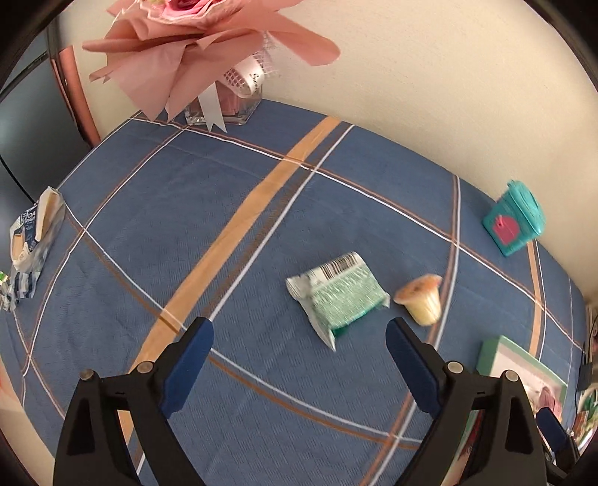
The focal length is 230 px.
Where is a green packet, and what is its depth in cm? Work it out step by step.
Location: (338, 295)
Edge pixels: (308, 317), (370, 270)
Size in the image = √((370 − 308)² + (317 − 270)²) = 78 px
True size ≈ 6.6 cm
Distance = focal length × true size ÷ size in the image = 230 × 6.6 ÷ 78 = 19.5 cm
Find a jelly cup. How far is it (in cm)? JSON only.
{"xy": [420, 299], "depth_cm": 17.0}
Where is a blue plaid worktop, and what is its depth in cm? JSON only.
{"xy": [261, 209], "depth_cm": 23.6}
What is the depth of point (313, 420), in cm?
15.3
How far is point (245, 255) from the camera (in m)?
0.211
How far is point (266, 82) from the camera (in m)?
0.351
